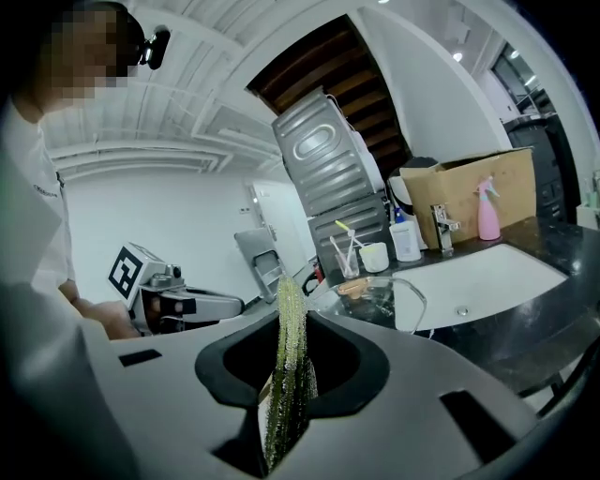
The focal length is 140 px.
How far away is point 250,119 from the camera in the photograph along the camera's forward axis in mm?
1536

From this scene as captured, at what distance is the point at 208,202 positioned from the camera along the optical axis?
1807 mm

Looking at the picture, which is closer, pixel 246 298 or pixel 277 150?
pixel 246 298

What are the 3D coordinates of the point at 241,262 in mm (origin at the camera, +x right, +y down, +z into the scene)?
(-832, 339, 1974)

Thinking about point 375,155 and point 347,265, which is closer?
point 347,265

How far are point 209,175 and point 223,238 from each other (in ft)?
3.40

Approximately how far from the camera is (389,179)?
4.352 feet

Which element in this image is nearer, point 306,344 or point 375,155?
point 306,344

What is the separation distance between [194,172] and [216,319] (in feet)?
7.79

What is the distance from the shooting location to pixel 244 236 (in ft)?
6.43

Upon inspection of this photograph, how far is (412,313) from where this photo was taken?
216 millimetres

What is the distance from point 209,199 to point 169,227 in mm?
707

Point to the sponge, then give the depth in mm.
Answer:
(288, 320), 92 mm

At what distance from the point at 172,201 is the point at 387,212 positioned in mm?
2233

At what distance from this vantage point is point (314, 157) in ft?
2.78

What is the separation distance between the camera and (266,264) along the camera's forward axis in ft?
6.81

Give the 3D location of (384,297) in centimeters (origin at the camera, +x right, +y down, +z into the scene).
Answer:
(22.0, 14.8, 31.4)

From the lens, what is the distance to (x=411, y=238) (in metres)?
0.42
